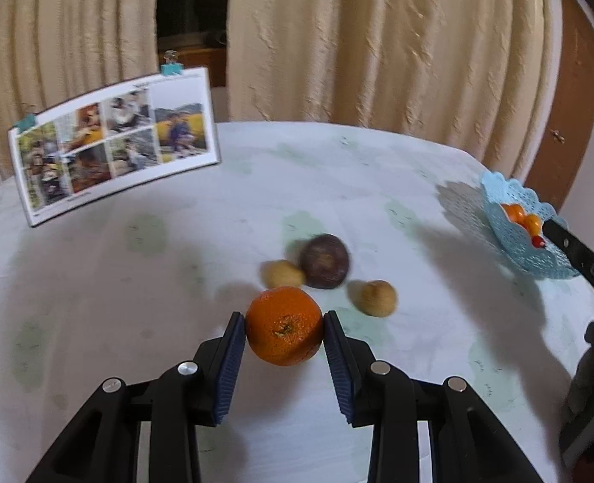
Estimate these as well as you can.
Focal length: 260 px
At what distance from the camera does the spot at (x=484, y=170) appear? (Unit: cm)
The depth is 49.0 cm.

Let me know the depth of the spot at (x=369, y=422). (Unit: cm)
6.2 cm or so.

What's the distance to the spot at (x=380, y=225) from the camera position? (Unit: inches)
10.6 in, roughly.

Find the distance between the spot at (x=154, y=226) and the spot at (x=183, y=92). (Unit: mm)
About 188 mm apart.

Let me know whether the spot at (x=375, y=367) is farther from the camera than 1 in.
yes

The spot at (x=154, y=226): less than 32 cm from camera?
yes

